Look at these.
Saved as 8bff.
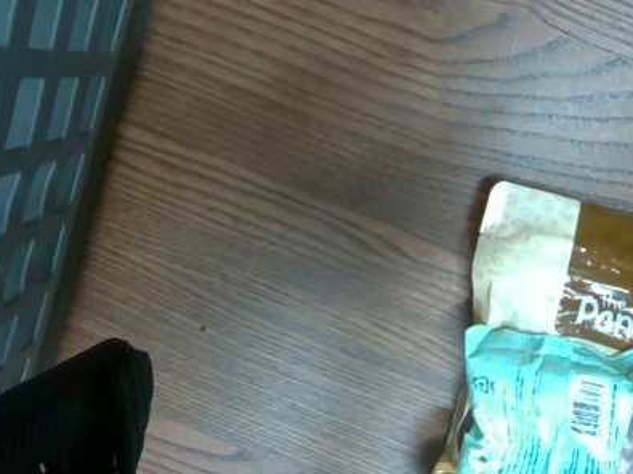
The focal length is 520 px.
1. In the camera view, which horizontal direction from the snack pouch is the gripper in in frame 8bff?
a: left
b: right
a
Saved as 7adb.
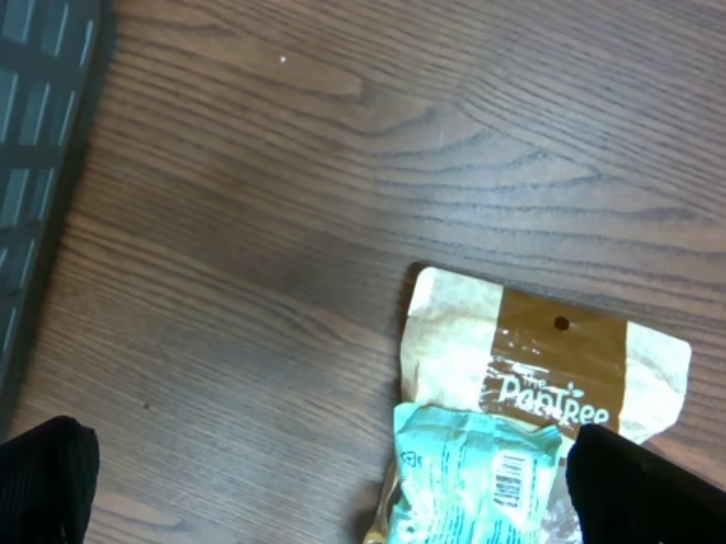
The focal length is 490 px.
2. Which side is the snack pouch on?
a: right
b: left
a
